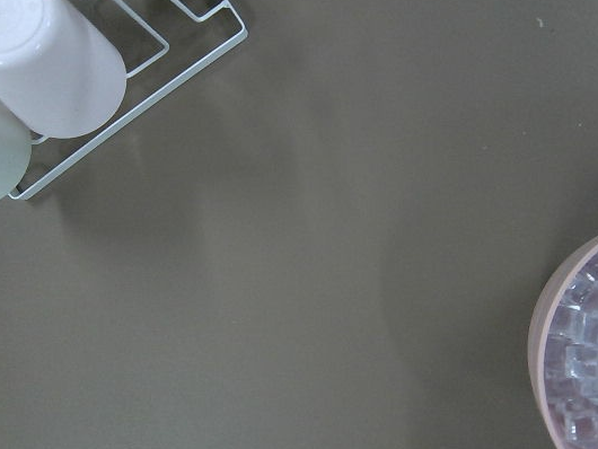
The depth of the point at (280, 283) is 41.4 cm.
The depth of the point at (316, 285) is 41.2 cm.
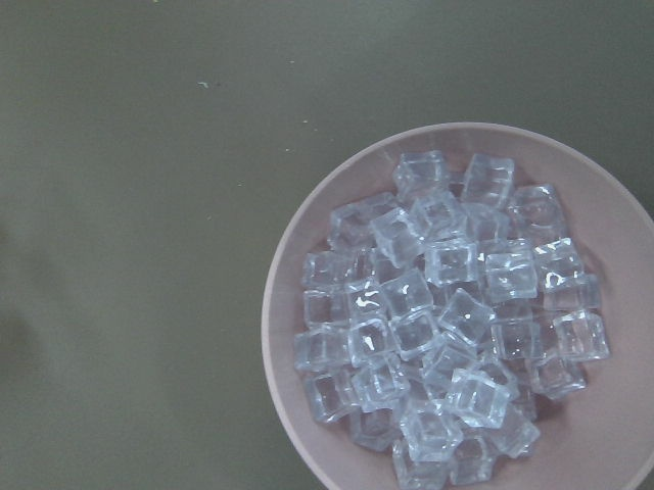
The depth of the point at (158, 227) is 34.2 cm.
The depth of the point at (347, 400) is 25.6 cm.
